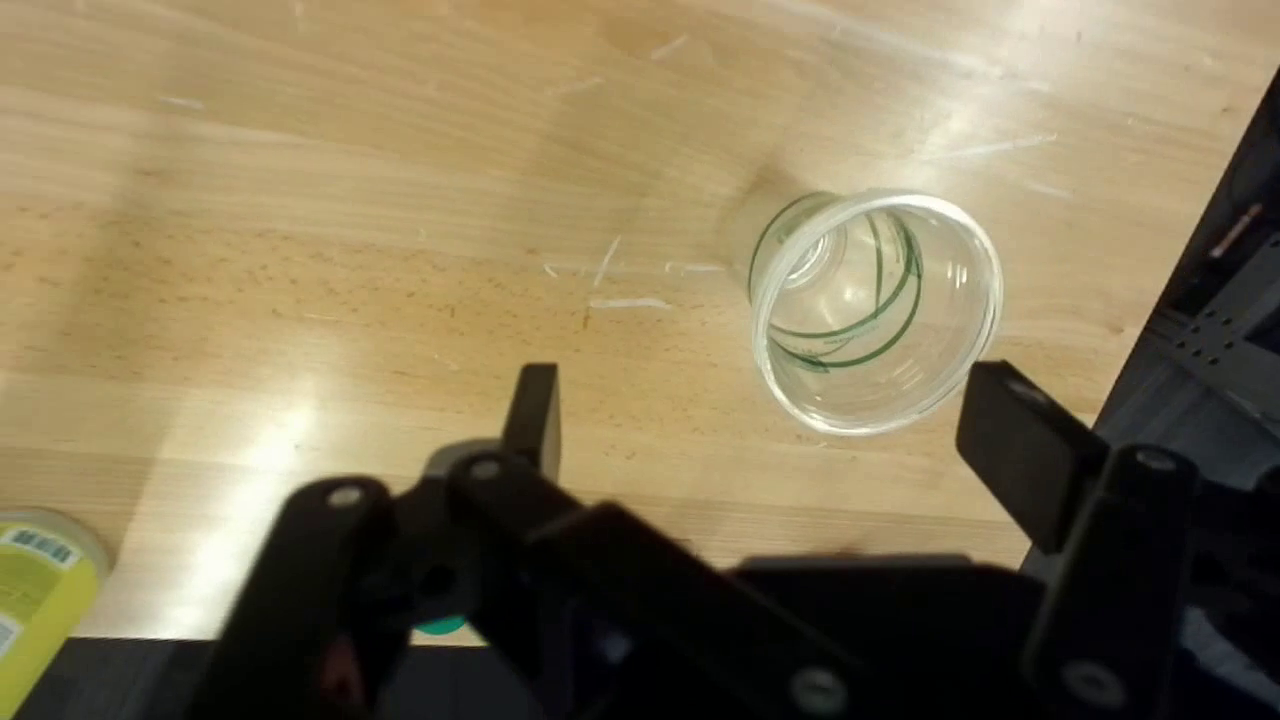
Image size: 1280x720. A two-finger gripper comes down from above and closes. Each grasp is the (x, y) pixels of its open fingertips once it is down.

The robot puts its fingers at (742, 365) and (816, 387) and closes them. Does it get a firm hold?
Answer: No

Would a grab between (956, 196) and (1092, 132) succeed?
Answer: No

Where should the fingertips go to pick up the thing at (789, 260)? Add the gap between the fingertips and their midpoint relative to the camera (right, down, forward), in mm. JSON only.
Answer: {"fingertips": [[830, 437], [870, 347]], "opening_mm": 45, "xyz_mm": [90, 14, 321]}

